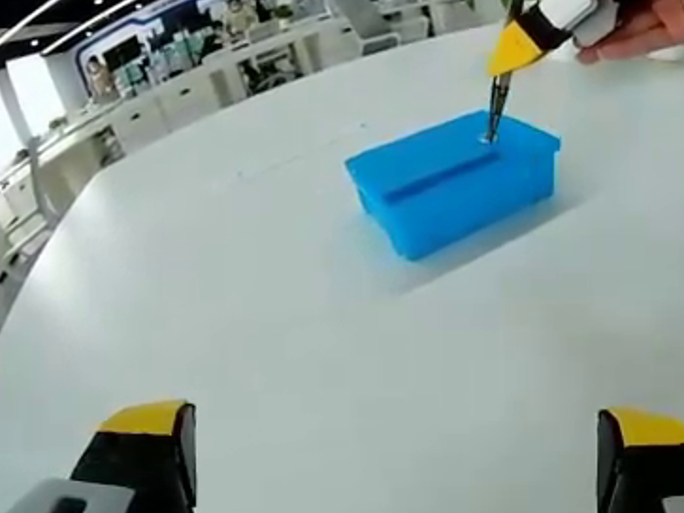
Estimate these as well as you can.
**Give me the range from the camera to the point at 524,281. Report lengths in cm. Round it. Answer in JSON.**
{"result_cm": 26}

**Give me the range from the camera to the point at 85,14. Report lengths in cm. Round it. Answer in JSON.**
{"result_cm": 395}

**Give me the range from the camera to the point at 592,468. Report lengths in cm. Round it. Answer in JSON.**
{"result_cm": 15}

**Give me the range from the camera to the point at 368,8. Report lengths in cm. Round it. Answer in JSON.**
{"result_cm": 232}

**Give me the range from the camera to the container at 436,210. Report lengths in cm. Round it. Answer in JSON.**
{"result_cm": 29}

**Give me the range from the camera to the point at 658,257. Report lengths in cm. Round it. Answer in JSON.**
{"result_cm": 23}

